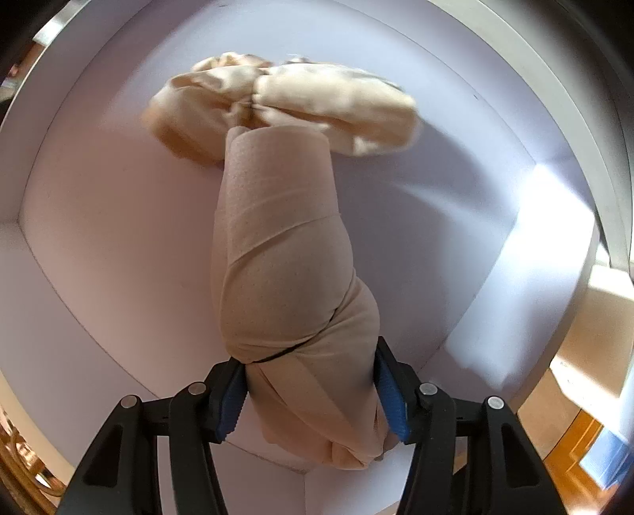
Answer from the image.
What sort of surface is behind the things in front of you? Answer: A smooth, plain white surface
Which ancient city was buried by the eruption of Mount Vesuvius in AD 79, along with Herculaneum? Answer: Pompeii
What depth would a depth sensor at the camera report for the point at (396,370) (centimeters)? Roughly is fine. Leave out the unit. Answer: 8
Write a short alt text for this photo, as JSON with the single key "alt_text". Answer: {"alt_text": "Black gripper fingers on either side of a rolled beige cloth, with a shiny cream bundle behind it"}
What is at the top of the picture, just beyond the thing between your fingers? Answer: A shiny cream fabric bundle
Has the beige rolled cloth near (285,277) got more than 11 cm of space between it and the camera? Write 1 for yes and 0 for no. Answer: 0
